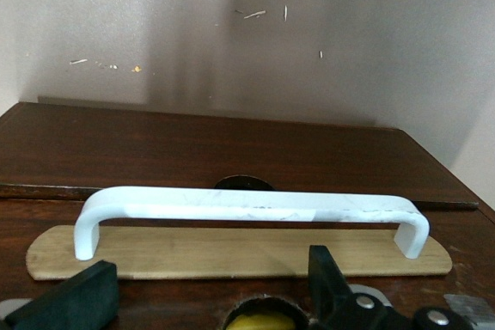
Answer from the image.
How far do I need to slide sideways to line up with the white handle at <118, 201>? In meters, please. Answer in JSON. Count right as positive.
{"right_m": -0.036}

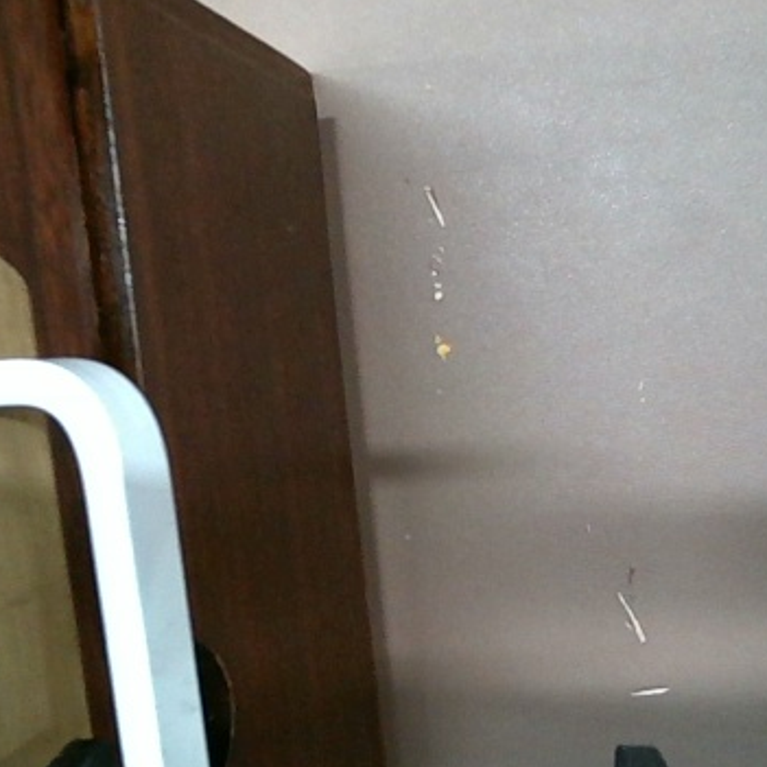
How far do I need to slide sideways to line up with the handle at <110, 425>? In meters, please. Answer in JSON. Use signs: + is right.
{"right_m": -0.037}

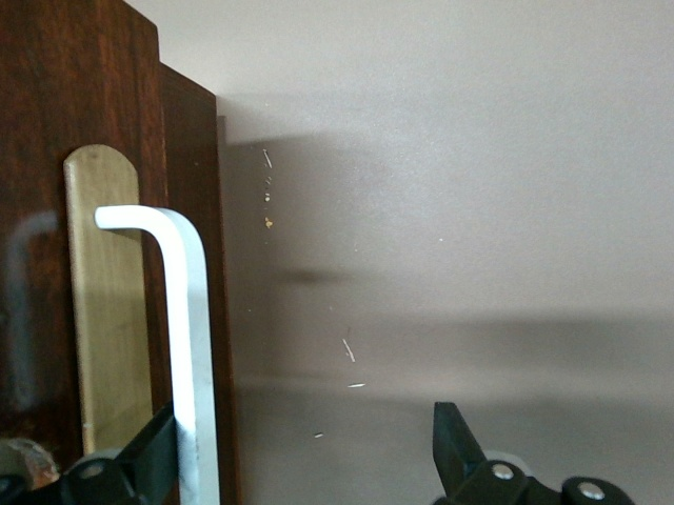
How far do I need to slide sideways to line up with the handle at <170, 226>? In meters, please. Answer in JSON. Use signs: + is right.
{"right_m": -0.044}

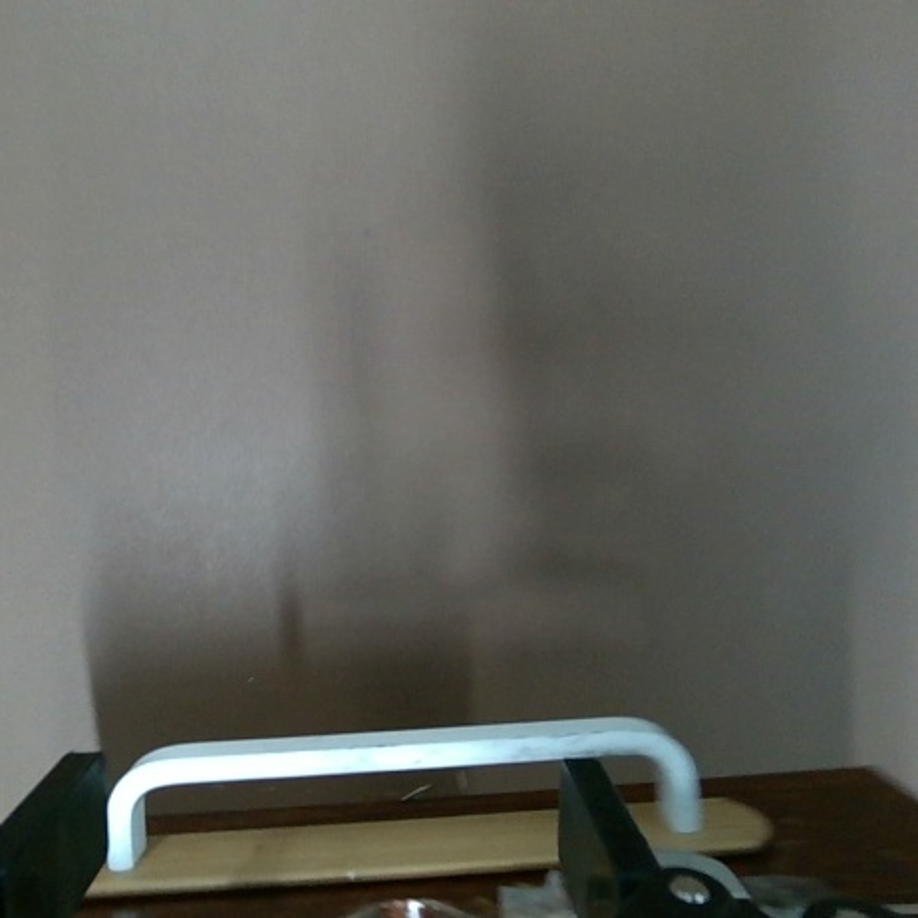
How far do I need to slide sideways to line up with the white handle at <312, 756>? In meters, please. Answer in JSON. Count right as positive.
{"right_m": -0.010}

